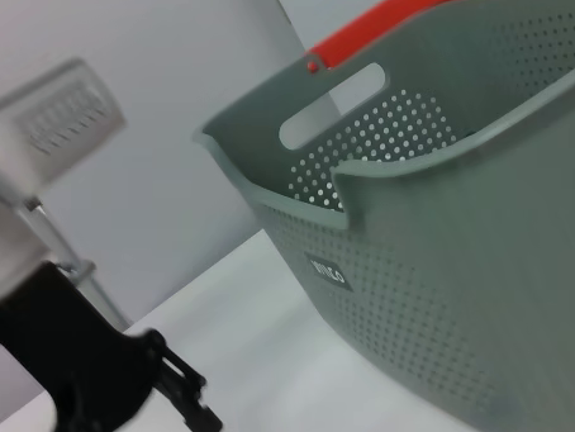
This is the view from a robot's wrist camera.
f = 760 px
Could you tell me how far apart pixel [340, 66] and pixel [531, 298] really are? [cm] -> 34.4 cm
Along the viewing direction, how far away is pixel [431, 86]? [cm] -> 67.1 cm
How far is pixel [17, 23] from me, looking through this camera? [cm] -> 77.9 cm
